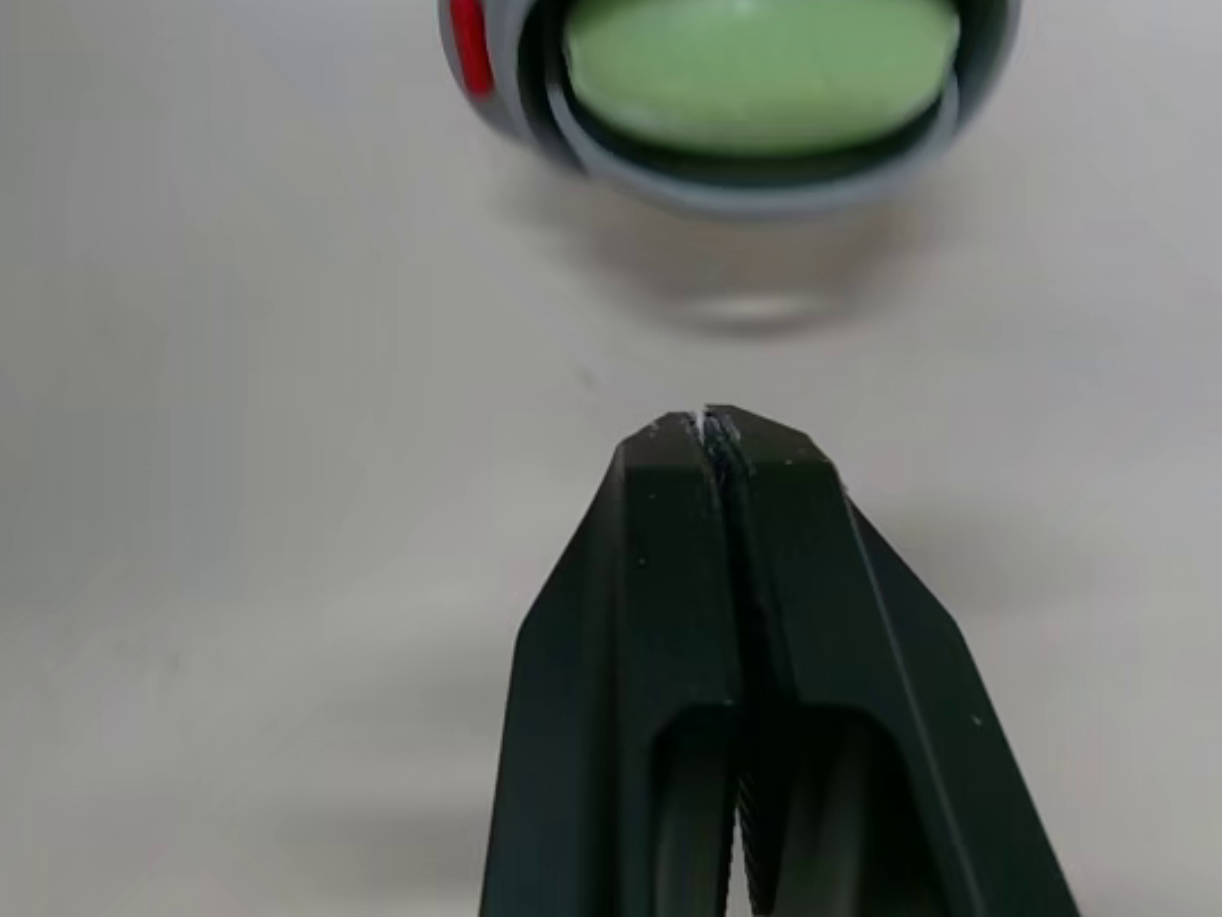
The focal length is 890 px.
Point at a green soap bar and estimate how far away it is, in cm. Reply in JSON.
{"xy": [720, 57], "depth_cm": 9.4}
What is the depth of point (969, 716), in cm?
6.1
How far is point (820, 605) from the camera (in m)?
0.063
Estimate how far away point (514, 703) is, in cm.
6.3
